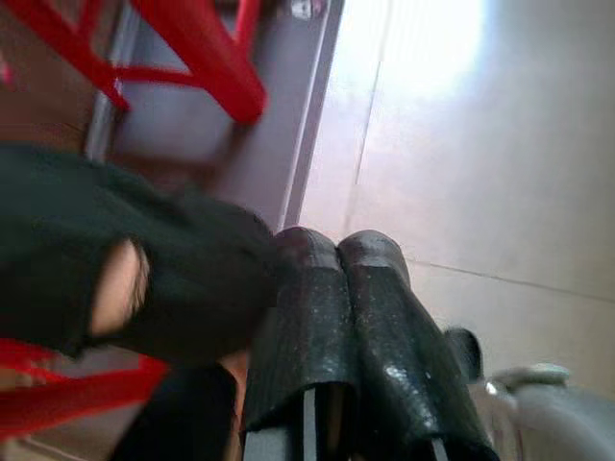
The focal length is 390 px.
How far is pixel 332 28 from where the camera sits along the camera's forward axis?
2.452 feet

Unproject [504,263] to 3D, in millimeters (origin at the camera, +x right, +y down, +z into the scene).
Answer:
(314, 58, 624)

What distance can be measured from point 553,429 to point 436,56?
2.098 feet

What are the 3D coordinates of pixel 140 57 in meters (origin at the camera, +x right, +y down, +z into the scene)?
(-0.362, -0.363, 0.812)

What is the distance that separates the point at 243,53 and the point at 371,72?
0.24 meters

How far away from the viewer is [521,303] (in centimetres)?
61.0

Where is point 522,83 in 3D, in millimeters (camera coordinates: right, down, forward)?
(366, -252, 666)

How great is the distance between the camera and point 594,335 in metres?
0.58

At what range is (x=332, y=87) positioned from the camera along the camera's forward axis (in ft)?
2.40

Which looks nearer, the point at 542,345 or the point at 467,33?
the point at 542,345

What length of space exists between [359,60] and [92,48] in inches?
19.94

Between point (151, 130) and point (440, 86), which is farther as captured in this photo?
point (151, 130)

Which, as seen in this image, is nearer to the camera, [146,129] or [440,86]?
[440,86]

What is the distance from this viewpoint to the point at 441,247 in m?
0.65

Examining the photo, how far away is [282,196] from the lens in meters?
0.72

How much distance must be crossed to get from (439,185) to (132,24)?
714 millimetres

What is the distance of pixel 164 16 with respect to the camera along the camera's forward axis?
19.78 inches

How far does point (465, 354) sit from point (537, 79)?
484 millimetres

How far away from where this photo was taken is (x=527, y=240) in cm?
62.4

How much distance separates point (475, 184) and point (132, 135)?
0.69 metres

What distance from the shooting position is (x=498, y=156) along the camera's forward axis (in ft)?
2.14
